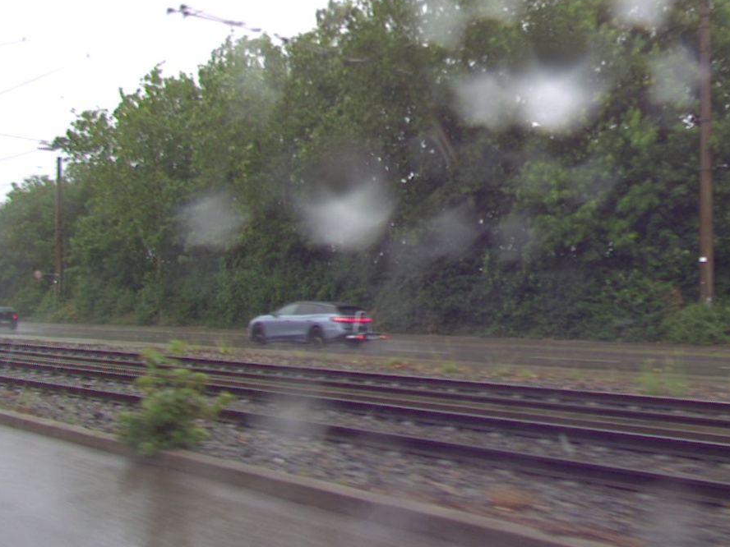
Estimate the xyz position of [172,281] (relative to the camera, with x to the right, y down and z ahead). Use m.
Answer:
(-11.09, 0.45, 50.39)

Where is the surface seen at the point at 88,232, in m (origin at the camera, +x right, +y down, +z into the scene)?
(-18.78, -2.74, 60.16)

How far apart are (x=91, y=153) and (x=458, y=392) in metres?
42.3

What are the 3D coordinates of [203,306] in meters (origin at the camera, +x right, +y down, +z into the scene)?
(-8.87, 1.84, 47.89)

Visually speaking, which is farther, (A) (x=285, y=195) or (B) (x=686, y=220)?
(A) (x=285, y=195)

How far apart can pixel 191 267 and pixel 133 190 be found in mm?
6677

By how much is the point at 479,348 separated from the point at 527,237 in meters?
5.33

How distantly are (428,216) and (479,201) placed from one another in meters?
3.70

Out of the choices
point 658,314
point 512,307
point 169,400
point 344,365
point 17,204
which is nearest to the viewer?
point 169,400

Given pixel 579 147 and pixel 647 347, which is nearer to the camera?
pixel 647 347

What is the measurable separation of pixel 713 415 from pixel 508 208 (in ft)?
74.9

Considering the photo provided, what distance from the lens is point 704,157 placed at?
88.0 ft

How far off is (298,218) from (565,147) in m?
14.6

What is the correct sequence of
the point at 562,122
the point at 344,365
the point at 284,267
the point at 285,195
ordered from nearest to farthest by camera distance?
the point at 344,365, the point at 562,122, the point at 284,267, the point at 285,195

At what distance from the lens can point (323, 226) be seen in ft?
133

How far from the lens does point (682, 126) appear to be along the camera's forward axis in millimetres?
27102

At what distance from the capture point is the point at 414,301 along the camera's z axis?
35947 millimetres

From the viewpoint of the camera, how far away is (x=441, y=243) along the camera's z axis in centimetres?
3467

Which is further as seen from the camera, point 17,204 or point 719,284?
point 17,204

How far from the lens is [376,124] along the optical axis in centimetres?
3339

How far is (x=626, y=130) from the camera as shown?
92.8 ft

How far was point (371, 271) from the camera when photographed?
124 ft

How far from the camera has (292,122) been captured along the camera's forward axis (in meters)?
40.3
